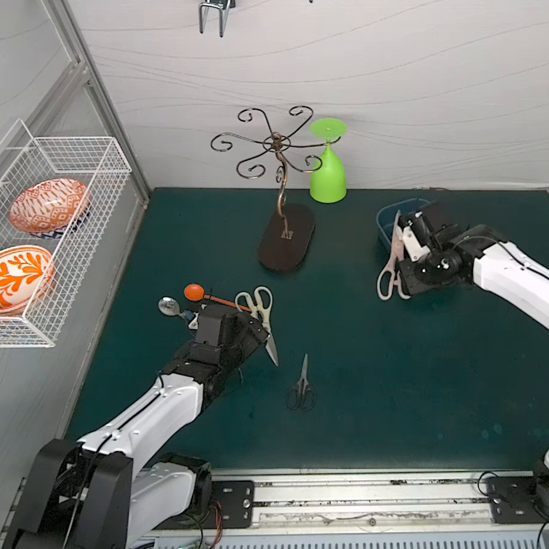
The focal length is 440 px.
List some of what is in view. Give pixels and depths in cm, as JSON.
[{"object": "white hello kitty spoon", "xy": [169, 306], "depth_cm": 98.8}, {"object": "copper cup holder stand", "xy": [286, 244], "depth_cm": 110.8}, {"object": "white wire basket", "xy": [20, 240], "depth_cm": 71.9}, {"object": "orange patterned plate", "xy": [23, 275], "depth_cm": 65.3}, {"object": "aluminium base rail", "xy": [286, 503], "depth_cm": 76.5}, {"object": "small black scissors", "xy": [300, 394], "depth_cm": 87.2}]
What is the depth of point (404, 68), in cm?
98.5
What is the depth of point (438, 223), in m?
0.691
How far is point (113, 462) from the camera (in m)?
0.432
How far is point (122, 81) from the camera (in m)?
1.001
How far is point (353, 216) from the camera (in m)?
1.106
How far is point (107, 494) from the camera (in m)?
0.415
